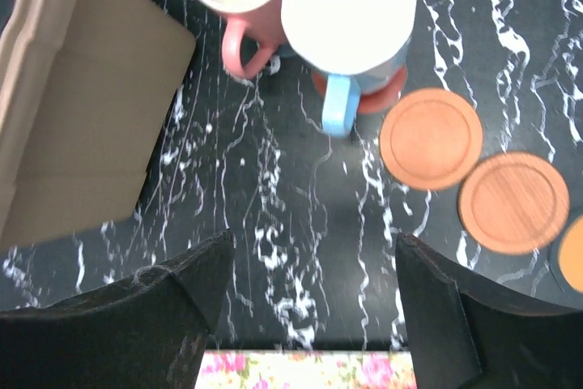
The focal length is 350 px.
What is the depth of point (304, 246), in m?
0.346
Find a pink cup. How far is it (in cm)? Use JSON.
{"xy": [257, 24], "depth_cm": 25.2}
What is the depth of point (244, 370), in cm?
36.5
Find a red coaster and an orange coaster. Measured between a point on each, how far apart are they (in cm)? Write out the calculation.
Red coaster: at (376, 101), depth ≈ 32.0 cm
Orange coaster: at (514, 200), depth ≈ 30.4 cm
Difference across the image ≈ 14.9 cm
Depth difference = 32.0 − 30.4 = 1.6 cm
Distance = √(difference across the image² + depth difference²) = √(14.9² + 1.6²) = 15.0 cm
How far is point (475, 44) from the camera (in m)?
0.304
